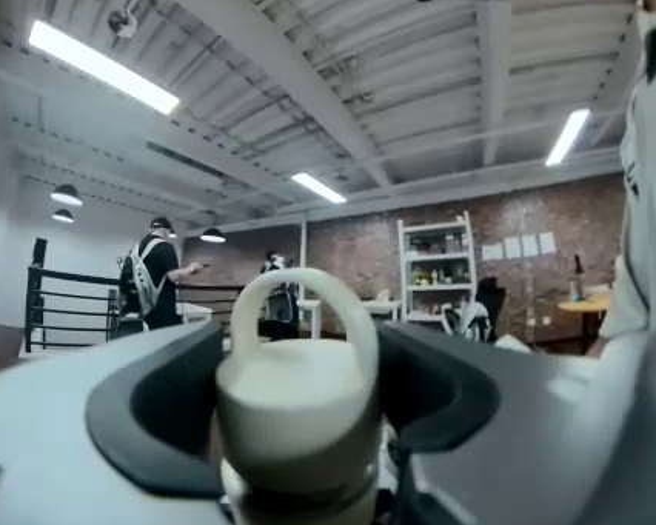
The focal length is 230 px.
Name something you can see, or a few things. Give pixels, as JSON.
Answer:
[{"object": "lid", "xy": [301, 365]}, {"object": "backpack", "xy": [145, 276]}, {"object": "brick wall", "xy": [538, 242]}, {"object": "black railing", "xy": [73, 302]}]

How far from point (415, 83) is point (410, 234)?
2.15m

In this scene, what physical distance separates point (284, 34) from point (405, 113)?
1586mm

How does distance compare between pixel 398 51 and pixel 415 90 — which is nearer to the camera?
pixel 398 51

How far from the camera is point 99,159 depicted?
2.40m

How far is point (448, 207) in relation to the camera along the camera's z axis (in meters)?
3.57

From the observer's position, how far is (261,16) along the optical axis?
95.5cm

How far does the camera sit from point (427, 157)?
10.179 feet

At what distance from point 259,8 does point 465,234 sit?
3.46m

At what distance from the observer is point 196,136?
2.34m

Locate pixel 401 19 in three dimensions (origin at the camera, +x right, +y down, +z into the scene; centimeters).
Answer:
(61.7, -168.8, 110.0)

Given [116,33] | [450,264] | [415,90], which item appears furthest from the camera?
[450,264]

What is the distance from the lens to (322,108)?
1.74 m

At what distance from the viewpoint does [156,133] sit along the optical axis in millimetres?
1894

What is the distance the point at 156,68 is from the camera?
1.24 m

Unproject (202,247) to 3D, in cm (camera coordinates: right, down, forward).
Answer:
(-330.9, -32.0, 559.9)

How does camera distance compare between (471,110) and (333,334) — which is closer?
(471,110)

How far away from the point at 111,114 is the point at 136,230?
3.89 metres
